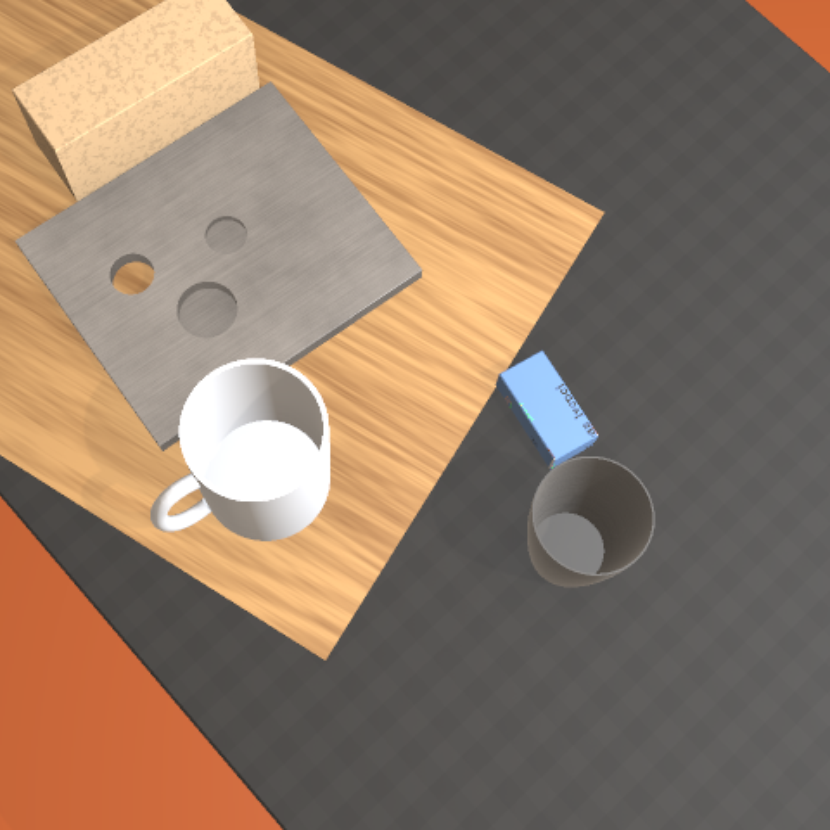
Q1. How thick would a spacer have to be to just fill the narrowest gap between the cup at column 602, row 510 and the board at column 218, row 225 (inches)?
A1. 7.0

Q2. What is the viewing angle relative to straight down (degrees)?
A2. 18

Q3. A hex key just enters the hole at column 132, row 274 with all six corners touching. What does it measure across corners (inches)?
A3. 1.2

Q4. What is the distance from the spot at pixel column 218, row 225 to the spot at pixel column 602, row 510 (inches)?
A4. 12.7

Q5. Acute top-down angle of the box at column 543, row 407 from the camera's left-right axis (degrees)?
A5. 59

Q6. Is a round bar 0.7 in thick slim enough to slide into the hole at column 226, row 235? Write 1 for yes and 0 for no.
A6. 1

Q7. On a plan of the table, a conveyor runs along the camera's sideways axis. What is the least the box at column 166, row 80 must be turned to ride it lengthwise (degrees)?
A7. 36

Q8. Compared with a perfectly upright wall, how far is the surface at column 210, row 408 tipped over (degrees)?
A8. 0

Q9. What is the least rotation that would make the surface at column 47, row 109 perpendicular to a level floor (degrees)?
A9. 90

